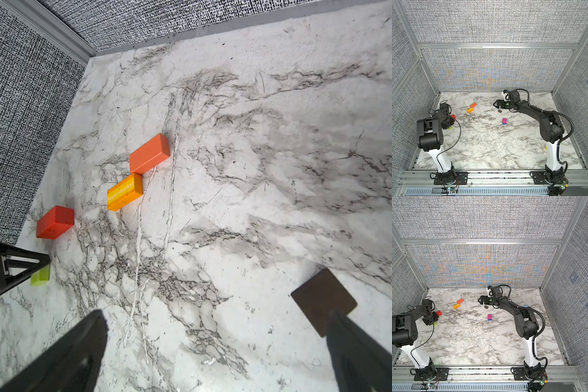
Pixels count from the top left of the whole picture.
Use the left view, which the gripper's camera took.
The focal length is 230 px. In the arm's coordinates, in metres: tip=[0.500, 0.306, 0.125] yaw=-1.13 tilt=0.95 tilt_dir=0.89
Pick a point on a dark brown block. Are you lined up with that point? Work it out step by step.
Dark brown block: pixel (322, 298)
Where the gripper would land if it went straight down: (285, 305)
Error right in the image: about 0.029 m
Error up in the image: about 0.006 m
Image right, in the arm's axes = (cos(yaw), sin(yaw)) = (cos(-1.13), sin(-1.13)) = (0.427, -0.904)
Image up, in the arm's axes = (-sin(yaw), cos(yaw)) = (0.904, 0.427)
Move = error right * image right + error up * image up = 0.029 * (0.427, -0.904) + 0.006 * (0.904, 0.427) = (0.018, -0.024) m
New position = tip + move = (0.500, 0.306) + (0.018, -0.024) = (0.518, 0.282) m
Distance to move = sqrt(0.018^2 + (-0.024)^2) = 0.030 m
Lined up (within 0.02 m)? 0.030 >= 0.02, so no
